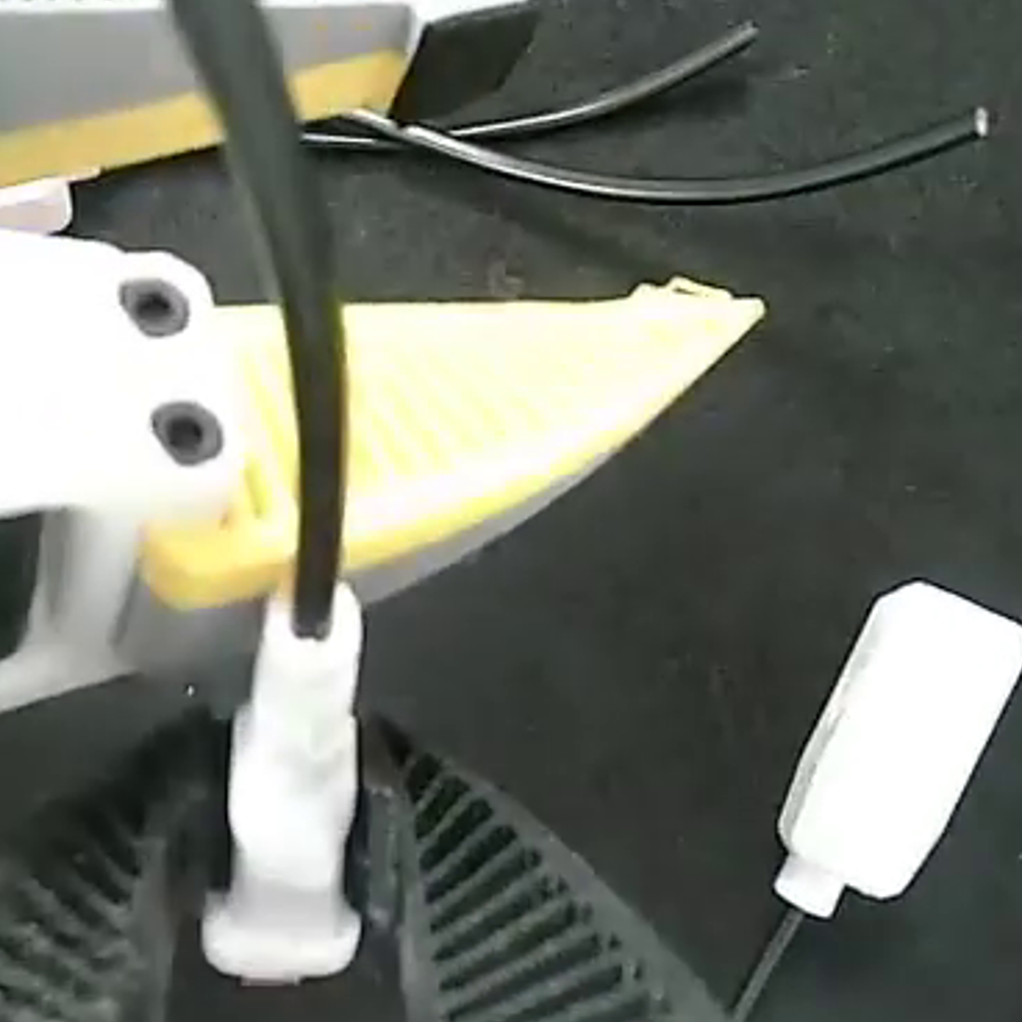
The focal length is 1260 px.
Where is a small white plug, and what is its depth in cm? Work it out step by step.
Pixel: (281, 826)
Endpoints: (230, 785), (358, 786)
Size in the image = √((358 - 230)² + (786 - 785)²) = 128 px
Physical size ≈ 1.2 cm
Distance = focal length · physical size / size in the image = 1260 · 1.2 / 128 = 11.8 cm
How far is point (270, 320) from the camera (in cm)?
10.7
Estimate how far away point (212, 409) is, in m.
0.093
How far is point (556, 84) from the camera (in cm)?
25.8
